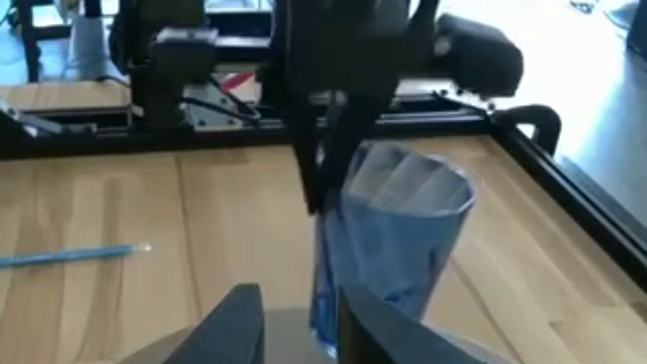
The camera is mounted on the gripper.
Question: What is the depth value of the spot at pixel (607,301)? Round it.
Answer: About 53 centimeters

Question: quick q: the spot at pixel (78,344) farther from cam than the spot at pixel (131,125)?
Answer: No

Question: How far away does the spot at pixel (564,59) sit from the point where this was shot? Round it.
Answer: About 340 centimeters

